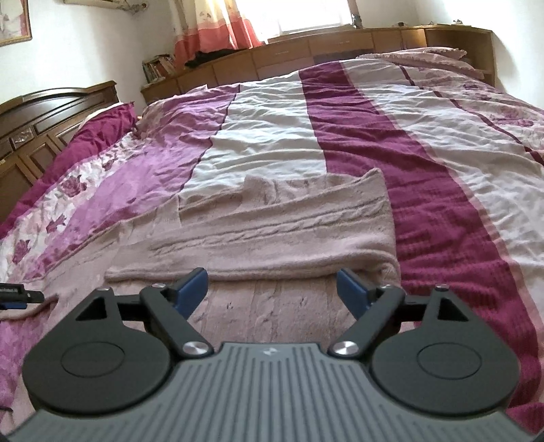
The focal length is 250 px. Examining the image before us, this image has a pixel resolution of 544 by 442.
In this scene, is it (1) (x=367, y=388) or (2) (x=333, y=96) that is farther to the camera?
(2) (x=333, y=96)

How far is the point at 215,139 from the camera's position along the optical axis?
2.220 ft

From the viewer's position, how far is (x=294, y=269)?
0.24 m

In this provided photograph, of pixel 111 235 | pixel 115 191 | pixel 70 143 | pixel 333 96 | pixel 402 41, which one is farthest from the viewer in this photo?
pixel 402 41

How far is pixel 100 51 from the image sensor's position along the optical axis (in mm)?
1505

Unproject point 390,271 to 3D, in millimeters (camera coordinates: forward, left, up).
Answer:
(198, -101, -51)

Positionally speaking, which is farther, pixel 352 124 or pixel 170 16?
pixel 170 16

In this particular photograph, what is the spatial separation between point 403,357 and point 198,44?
2.71 meters

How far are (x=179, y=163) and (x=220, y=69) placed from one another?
187.1 centimetres

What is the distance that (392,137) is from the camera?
440mm

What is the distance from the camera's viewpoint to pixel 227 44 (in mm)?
2082

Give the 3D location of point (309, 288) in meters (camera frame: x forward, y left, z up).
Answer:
(0.222, -0.034, -0.070)

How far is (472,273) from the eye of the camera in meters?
0.18

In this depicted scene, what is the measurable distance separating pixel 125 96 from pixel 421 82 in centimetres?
235.4

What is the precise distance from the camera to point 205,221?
1.172 feet

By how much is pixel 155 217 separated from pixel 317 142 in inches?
13.22

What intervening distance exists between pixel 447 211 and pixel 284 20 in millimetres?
2867

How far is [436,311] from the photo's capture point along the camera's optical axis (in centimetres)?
6.6

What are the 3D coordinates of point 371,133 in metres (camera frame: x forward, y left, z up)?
(0.475, -0.204, 0.160)

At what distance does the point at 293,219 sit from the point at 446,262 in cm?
18.3

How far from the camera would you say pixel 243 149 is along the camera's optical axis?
0.58 m

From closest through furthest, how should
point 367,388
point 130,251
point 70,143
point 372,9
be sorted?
point 367,388
point 130,251
point 70,143
point 372,9

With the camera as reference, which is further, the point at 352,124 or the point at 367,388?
the point at 352,124
